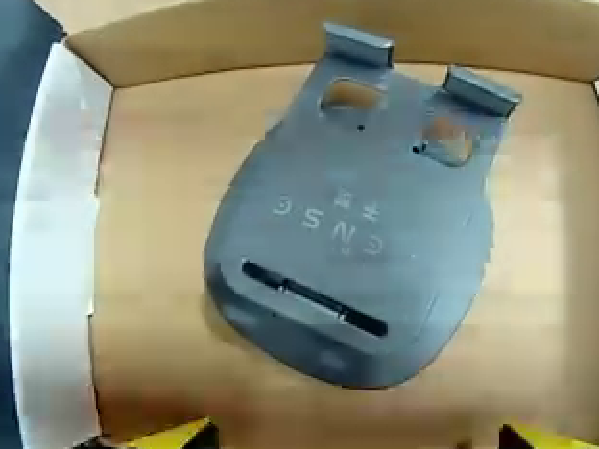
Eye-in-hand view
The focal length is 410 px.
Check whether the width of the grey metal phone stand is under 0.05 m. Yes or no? No.
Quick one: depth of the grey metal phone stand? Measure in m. Roughly 0.103 m.
